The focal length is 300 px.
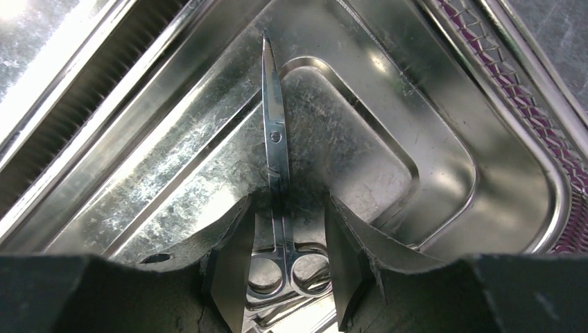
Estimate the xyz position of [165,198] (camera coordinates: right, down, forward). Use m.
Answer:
(-0.065, 0.016, 0.154)

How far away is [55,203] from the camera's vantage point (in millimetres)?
136

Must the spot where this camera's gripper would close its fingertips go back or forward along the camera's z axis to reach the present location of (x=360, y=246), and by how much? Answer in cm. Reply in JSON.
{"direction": "back", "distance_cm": 6.6}

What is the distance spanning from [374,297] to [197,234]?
59 millimetres

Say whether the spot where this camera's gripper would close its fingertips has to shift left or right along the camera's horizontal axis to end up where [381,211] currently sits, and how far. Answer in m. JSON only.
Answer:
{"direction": "right", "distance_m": 0.049}

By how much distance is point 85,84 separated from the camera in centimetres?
9.8

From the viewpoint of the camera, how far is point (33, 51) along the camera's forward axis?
0.445ft

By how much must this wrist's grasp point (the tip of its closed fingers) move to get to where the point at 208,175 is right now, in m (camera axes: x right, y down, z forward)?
(-0.041, -0.013, 0.002)

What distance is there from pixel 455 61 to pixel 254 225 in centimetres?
10.4

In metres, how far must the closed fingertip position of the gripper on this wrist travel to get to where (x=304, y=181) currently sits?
0.01

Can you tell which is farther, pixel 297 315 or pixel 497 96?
pixel 297 315

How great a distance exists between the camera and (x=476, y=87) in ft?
0.36

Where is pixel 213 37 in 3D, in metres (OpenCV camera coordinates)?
(-0.032, -0.054, 0.123)

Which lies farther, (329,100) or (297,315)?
(297,315)

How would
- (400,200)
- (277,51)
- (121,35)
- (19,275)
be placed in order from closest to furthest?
(19,275) → (121,35) → (277,51) → (400,200)

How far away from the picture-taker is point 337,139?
14.9 cm

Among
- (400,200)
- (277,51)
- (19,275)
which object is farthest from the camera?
(400,200)

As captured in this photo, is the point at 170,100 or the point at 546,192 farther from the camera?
the point at 170,100

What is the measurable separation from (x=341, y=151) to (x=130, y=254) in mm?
126

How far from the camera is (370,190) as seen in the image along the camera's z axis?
15.6 centimetres

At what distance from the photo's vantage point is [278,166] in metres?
0.15

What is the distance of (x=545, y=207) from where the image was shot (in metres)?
0.11

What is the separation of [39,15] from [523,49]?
188 millimetres

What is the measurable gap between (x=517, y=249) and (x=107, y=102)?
0.542ft

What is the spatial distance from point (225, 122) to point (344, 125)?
58 mm

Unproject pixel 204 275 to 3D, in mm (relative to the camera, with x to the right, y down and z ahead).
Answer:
(-19, 23, 64)

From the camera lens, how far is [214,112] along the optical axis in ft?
0.47
